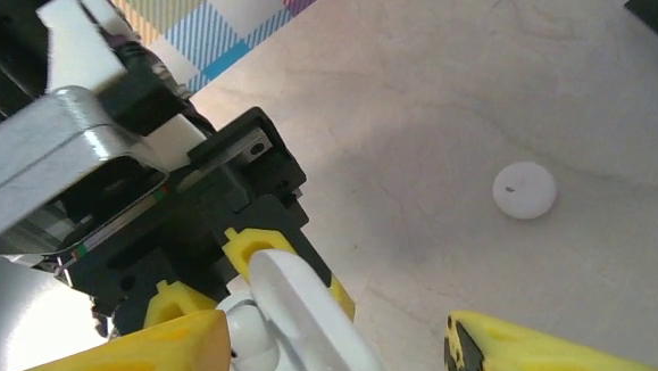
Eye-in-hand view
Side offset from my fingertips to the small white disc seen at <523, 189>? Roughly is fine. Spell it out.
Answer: right six inches
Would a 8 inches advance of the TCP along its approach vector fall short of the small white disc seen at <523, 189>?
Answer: yep
